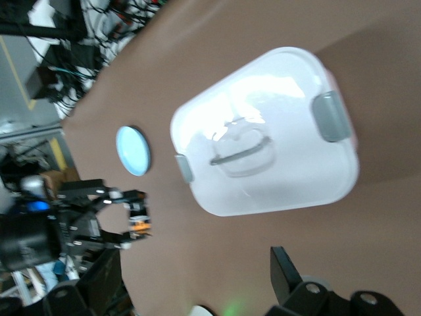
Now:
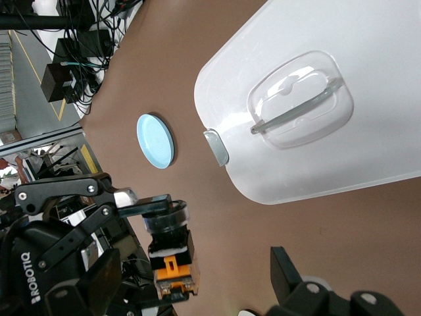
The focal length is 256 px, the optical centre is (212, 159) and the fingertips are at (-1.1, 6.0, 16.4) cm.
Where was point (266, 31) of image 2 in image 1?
[227, 95]
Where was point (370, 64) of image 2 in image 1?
[285, 133]
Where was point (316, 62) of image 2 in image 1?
[256, 123]
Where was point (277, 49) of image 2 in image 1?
[233, 109]
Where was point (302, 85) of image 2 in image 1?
[247, 136]
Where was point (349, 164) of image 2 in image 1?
[273, 193]
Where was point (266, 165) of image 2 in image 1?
[219, 186]
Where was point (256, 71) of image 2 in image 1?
[218, 120]
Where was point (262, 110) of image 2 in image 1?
[220, 148]
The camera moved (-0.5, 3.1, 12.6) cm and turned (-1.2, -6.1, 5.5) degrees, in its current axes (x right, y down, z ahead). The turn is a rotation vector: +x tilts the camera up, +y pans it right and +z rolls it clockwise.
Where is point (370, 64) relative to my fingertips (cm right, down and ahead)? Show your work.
In image 1: (285, 133)
Lens distortion: small
Corrected for the turn = (285, 133) rotated by (1.2, 6.1, -5.5) degrees = (312, 118)
Shift in x = 312 - 370 = -58 px
Pixels from centre = 312 - 212 = 100 px
Depth = (focal length * move right - pixels from centre * move ahead) / shift = (256 * (-0.5) - 100 * 12.6) / (-58) = (-128 - 1260) / (-58) = -1388 / (-58) = 23.9 cm
Right of the camera ~ 15.0 cm
Down from the camera ~ -9.0 cm
Offset = (right, down, depth) - fingertips = (15.0, -9.0, 23.9) - (-1.1, 6.0, 16.4) = (16.1, -15.0, 7.5) cm
Between the fingers? no
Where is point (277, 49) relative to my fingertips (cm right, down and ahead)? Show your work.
In image 1: (233, 109)
Lens distortion: small
Corrected for the turn = (233, 109) rotated by (1.2, 6.1, -5.5) degrees = (256, 100)
Shift in y = 100 - 49 = 51 px
Pixels from centre = 100 - 159 = -59 px
Depth = (focal length * move down - pixels from centre * move ahead) / shift = (256 * 3.1 - (-59) * 12.6) / 51 = (793.6 - (-743.4)) / 51 = 1537 / 51 = 30.1 cm
Right of the camera = (x - centre x) * depth / focal length = (277 - 212) * 30.1 / 256 = 7.6 cm
Down from the camera = (y - centre y) * depth / focal length = (49 - 159) * 30.1 / 256 = -12.9 cm
Offset = (right, down, depth) - fingertips = (7.6, -12.9, 30.1) - (-1.1, 6.0, 16.4) = (8.7, -18.9, 13.7) cm
Between the fingers? no
